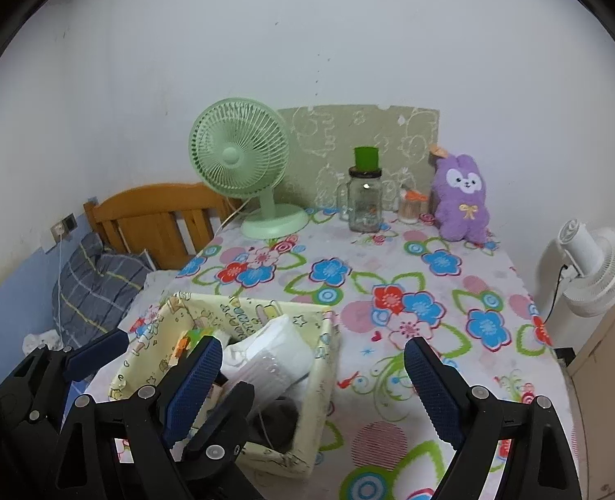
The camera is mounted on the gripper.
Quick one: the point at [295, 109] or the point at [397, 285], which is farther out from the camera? The point at [295, 109] is further.
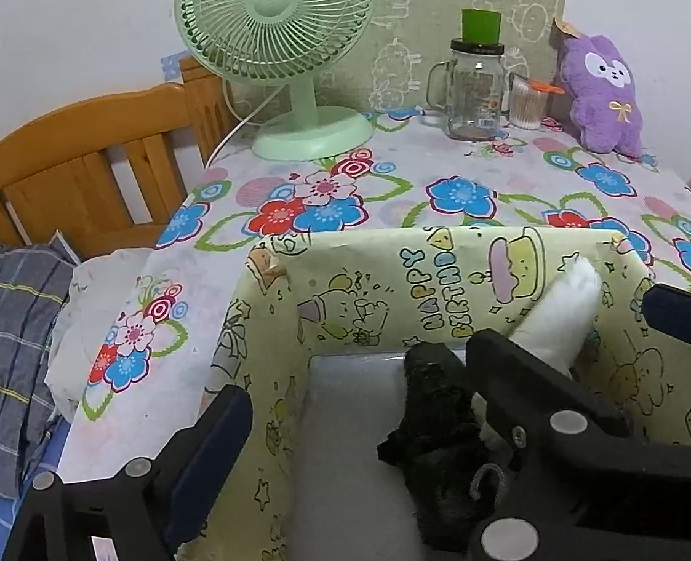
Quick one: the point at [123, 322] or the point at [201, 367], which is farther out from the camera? The point at [123, 322] is further.
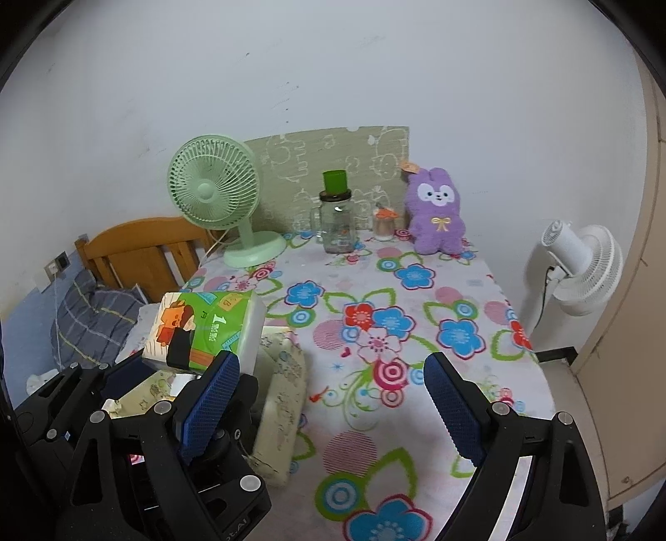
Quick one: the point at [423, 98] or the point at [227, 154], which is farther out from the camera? The point at [423, 98] is further.
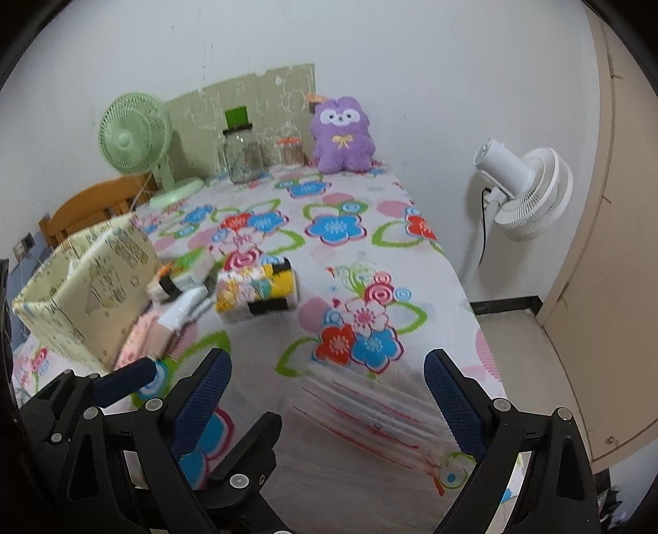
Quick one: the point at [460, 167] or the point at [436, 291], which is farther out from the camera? The point at [460, 167] is further.
